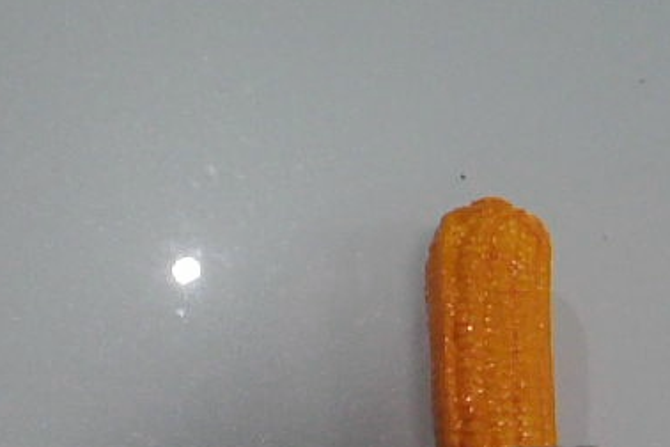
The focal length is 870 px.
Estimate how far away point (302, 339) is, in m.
0.347
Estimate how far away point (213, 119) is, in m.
0.407
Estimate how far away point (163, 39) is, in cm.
43.5
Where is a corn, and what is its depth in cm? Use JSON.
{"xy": [490, 250], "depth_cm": 31.0}
